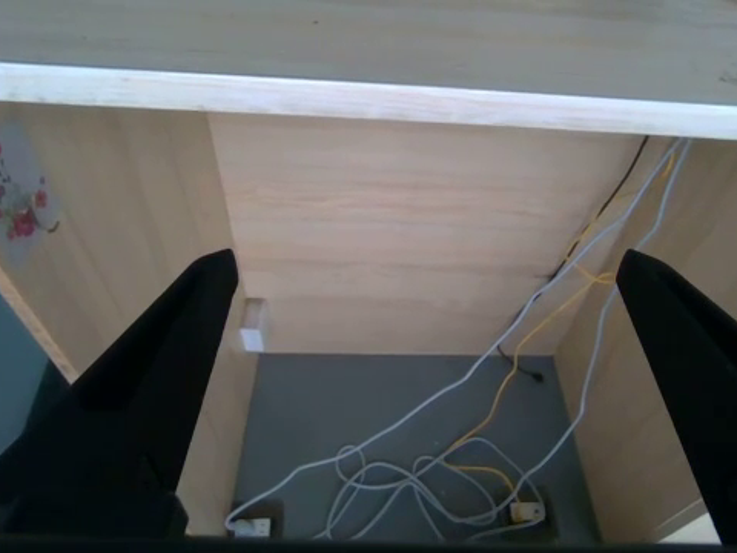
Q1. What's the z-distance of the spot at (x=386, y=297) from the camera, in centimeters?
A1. 111 centimeters.

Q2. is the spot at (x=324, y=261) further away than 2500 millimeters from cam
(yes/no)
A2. No.

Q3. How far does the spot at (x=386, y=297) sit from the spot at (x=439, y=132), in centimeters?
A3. 40 centimeters.

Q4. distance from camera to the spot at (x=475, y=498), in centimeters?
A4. 105 centimeters.

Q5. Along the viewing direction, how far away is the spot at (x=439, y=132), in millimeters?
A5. 827 millimeters.

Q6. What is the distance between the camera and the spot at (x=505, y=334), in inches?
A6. 47 inches.

